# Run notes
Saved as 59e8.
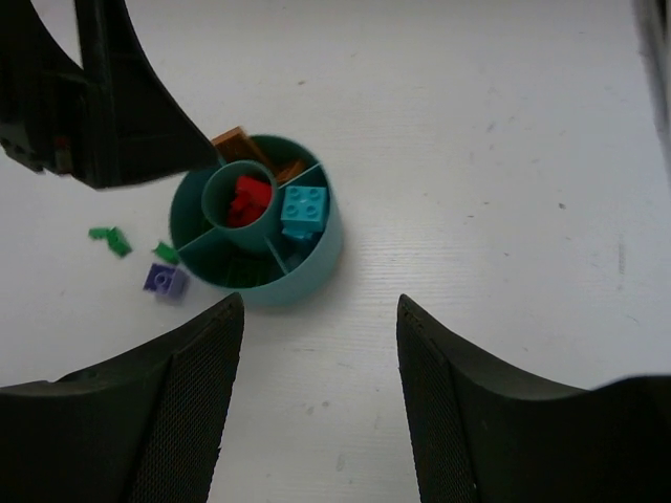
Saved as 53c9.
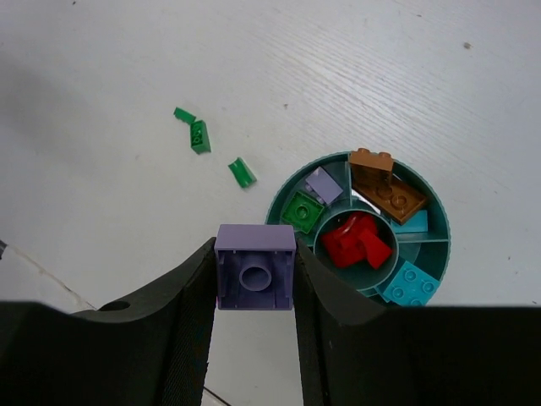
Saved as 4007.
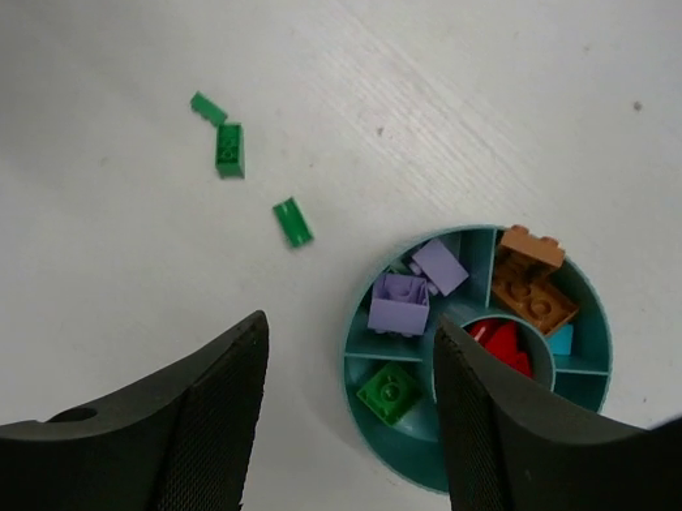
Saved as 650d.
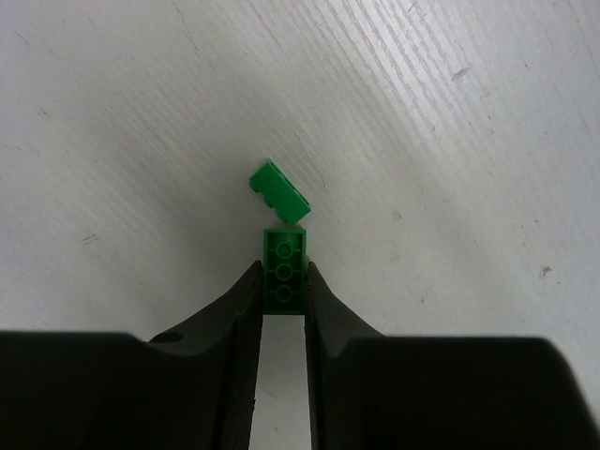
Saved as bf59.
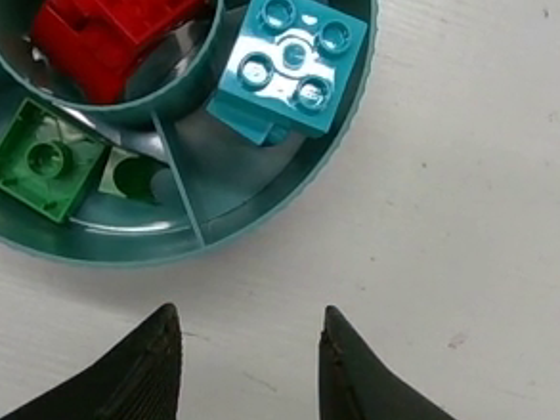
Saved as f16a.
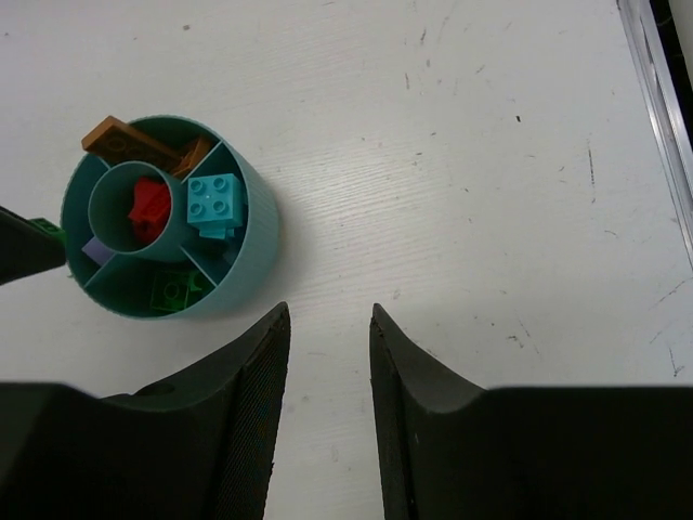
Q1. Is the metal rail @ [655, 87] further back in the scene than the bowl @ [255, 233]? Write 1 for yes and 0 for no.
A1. 1

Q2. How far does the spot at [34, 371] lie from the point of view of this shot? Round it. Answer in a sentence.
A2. The photo places the spot at [34, 371] at a depth of 16 in.

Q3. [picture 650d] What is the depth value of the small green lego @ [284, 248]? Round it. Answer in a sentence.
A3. The small green lego @ [284, 248] is at a depth of 5 in.

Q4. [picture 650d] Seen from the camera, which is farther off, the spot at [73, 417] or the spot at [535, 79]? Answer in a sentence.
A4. For the spot at [73, 417] versus the spot at [535, 79], the deeper object is the spot at [535, 79].

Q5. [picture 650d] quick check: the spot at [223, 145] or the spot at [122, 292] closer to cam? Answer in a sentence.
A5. From the camera's viewpoint, the closer of the spot at [223, 145] and the spot at [122, 292] is the spot at [223, 145].

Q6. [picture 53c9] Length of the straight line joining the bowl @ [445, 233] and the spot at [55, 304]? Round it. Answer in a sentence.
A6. A straight line from the bowl @ [445, 233] to the spot at [55, 304] would be 19 in long.

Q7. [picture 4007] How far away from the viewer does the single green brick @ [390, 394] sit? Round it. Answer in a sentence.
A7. Relative to the camera, the single green brick @ [390, 394] sits at a depth of 12 in.

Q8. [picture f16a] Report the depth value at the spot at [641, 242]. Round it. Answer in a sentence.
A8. The depth at the spot at [641, 242] is 13 in.

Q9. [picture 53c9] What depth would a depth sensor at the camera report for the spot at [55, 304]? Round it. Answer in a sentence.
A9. The camera's distance to the spot at [55, 304] comes out to 17 in.

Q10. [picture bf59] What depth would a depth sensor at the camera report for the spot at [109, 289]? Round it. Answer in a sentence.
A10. From the lens, the spot at [109, 289] is about 12 in away.

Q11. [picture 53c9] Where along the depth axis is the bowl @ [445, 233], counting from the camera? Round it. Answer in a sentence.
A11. The depth at the bowl @ [445, 233] is 10 in.

